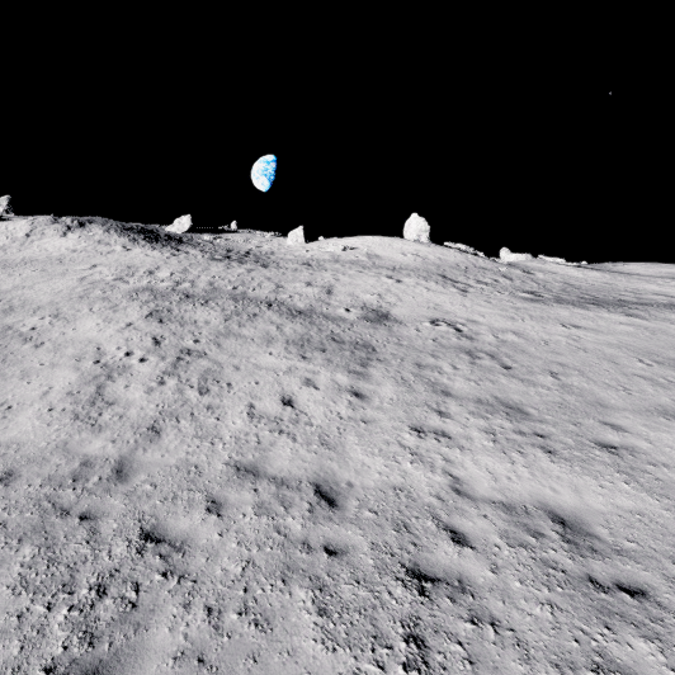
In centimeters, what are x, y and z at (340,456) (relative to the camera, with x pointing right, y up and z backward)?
(9, -252, -877)

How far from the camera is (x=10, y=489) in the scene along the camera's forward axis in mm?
7679

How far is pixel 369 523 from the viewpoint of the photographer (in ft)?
22.4

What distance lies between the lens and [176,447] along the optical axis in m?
9.16

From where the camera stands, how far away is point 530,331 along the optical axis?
17.0m

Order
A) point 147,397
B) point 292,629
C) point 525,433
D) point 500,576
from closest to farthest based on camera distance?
point 292,629
point 500,576
point 525,433
point 147,397

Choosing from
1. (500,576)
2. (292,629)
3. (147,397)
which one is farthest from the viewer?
(147,397)

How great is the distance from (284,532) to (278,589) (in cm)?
108

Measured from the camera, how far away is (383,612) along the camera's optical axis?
5.23 m

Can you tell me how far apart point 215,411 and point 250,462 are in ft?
8.52

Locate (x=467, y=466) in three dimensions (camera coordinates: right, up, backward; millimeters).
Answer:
(2695, -2644, -8343)

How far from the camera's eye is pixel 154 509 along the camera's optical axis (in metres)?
7.19

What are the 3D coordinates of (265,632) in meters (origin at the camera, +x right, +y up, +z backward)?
(-0.83, -3.49, -4.99)

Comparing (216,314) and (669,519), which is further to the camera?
(216,314)

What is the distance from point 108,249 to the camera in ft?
124

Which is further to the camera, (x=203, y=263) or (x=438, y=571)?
(x=203, y=263)

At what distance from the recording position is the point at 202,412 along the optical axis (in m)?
10.6

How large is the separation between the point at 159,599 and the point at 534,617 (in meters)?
4.77

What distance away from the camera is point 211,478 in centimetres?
807

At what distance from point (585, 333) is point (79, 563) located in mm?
18225

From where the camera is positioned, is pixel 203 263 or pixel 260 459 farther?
pixel 203 263

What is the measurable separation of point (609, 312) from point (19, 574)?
2412 centimetres

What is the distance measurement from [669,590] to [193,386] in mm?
11207
